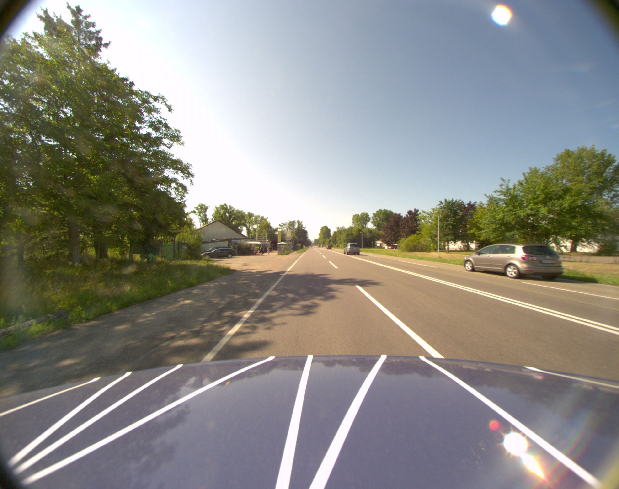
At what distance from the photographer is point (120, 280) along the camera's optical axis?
32.8 ft

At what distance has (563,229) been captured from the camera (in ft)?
65.2

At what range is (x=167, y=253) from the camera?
20331 millimetres

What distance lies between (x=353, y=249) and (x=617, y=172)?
1566 inches

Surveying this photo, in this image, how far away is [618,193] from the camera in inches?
1259

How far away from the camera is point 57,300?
606 centimetres

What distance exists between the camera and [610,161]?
33057 mm

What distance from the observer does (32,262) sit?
38.0ft

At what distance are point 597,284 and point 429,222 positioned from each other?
4183cm

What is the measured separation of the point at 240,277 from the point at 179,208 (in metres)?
6.18

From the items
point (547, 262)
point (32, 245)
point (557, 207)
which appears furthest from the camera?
point (557, 207)

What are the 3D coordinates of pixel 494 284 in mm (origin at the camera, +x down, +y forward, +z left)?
(1492, 8691, -7368)

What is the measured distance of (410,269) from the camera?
1358 centimetres

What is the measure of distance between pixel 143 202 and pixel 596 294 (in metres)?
21.6

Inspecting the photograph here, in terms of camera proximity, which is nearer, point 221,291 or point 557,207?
point 221,291

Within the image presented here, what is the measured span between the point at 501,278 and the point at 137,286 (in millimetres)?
15153

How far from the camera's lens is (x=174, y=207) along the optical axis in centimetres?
1357

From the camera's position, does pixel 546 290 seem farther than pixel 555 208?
No

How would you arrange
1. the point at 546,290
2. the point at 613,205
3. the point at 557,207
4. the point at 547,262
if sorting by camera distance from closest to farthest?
the point at 546,290 → the point at 547,262 → the point at 557,207 → the point at 613,205

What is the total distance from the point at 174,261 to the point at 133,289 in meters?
13.8

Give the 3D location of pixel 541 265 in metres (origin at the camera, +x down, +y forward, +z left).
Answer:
(0.70, 8.35, -8.87)

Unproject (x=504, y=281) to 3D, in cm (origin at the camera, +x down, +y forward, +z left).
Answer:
(151, 954, -850)

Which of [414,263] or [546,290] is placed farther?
[414,263]
